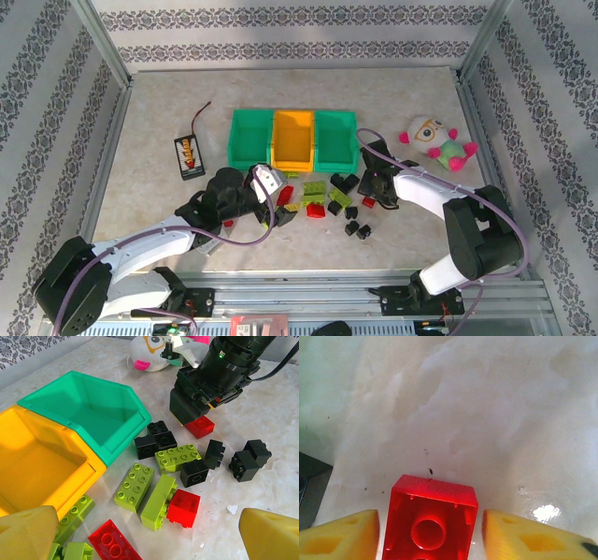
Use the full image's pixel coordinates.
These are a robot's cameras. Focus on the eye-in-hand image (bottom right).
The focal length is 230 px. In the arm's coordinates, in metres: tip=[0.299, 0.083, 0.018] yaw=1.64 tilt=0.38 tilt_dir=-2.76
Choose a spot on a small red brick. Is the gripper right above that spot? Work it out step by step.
Small red brick: at (430, 516)
Going straight down, the gripper lands at: (431, 520)
Offset right in the image ~ 0.001 m
Offset up in the image ~ 0.007 m
Image right, in the arm's axes = (cos(yaw), sin(yaw)) = (cos(1.64), sin(1.64)) = (-0.069, 0.998)
Image up, in the arm's axes = (-sin(yaw), cos(yaw)) = (-0.998, -0.069)
Move = offset right * image right + offset up * image up = 0.001 * (-0.069, 0.998) + 0.007 * (-0.998, -0.069) = (-0.007, 0.001) m
Goal = tip + move = (0.299, 0.083) + (-0.007, 0.001) = (0.292, 0.084) m
Length of the move = sqrt((-0.007)**2 + 0.001**2) = 0.007 m
Lined up (within 0.02 m)? 0.007 < 0.02, so yes
